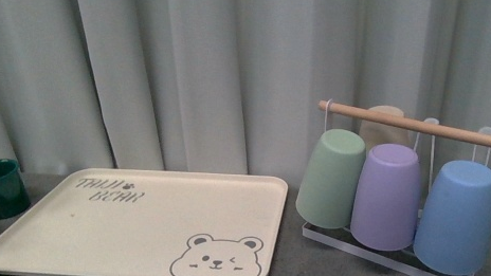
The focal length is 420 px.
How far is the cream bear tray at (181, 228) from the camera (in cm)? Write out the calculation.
True size ≈ 38.9 cm
Edge pixels: (18, 219), (276, 235)
Apparent size = sqrt((276 - 18)^2 + (235 - 219)^2) = 258 px
Depth = focal length * true size / apparent size = 420 * 38.9 / 258 = 63.3 cm
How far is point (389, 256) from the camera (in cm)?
53.0
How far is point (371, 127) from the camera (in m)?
0.558
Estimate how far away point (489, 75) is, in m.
0.596
